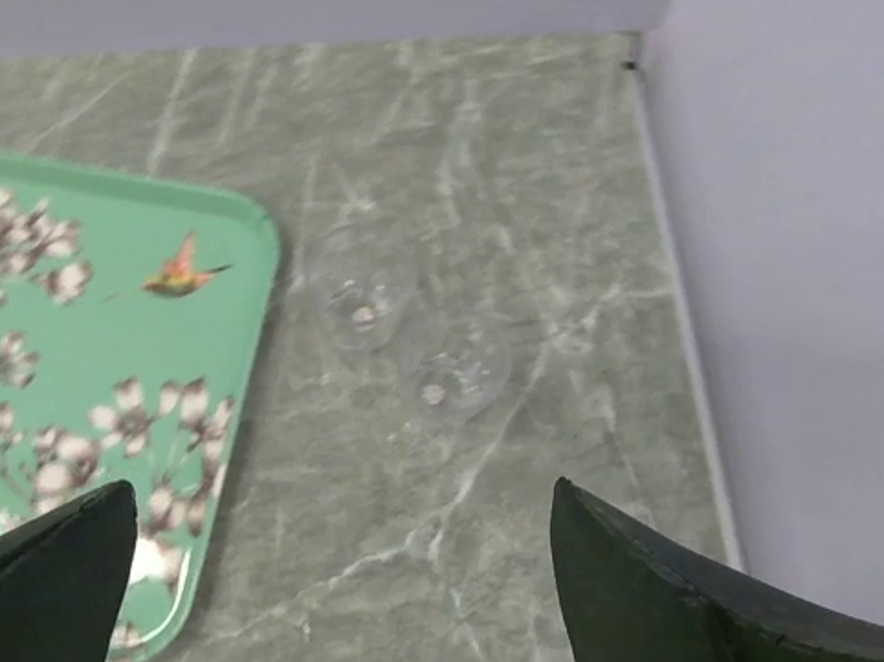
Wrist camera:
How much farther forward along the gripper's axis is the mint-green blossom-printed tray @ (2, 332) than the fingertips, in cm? 25.4cm or so.
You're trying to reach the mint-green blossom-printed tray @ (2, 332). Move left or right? Going by the photo, left.
